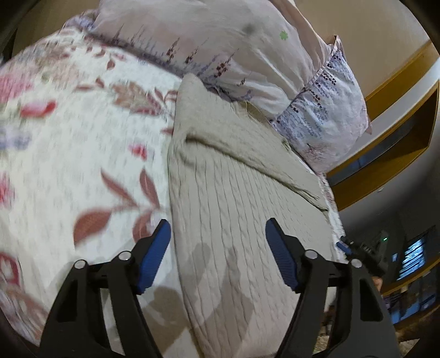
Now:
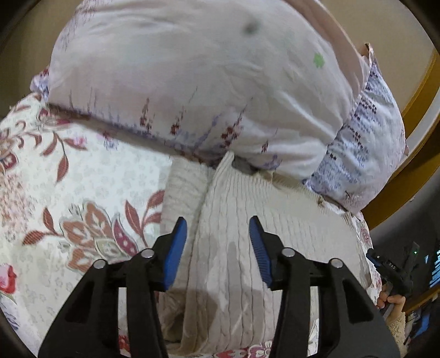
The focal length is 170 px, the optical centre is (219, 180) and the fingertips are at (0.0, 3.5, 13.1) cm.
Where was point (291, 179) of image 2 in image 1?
[260, 113]
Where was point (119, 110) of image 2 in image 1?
[156, 42]
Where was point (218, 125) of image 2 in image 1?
[216, 61]
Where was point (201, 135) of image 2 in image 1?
[204, 66]
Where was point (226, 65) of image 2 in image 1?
[227, 29]
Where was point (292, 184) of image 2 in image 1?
[261, 118]
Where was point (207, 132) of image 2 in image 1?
[208, 64]
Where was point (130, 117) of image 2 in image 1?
[162, 48]
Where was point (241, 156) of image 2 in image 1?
[225, 90]
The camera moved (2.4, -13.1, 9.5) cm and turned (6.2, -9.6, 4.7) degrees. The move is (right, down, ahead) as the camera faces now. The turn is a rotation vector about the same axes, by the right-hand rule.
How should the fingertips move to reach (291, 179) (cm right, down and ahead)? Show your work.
In image 1: (260, 113)
Lens distortion: too large to triangulate
Depth by eye ≈ 28.1 cm
Right of the camera ≈ 12.9 cm
Down from the camera ≈ -0.1 cm
Offset = (right, down, depth) − fingertips = (12.9, -0.1, 28.1) − (0.0, 3.5, 13.1) = (12.9, -3.6, 15.0) cm
Between the fingers? no
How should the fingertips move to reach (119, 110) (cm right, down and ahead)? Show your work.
In image 1: (156, 42)
Lens distortion: too large to triangulate
Depth by eye ≈ 15.9 cm
Right of the camera ≈ -11.6 cm
Down from the camera ≈ -8.1 cm
Offset = (right, down, depth) − fingertips = (-11.6, -8.1, 15.9) − (0.0, 3.5, 13.1) = (-11.6, -11.6, 2.8) cm
Between the fingers? no
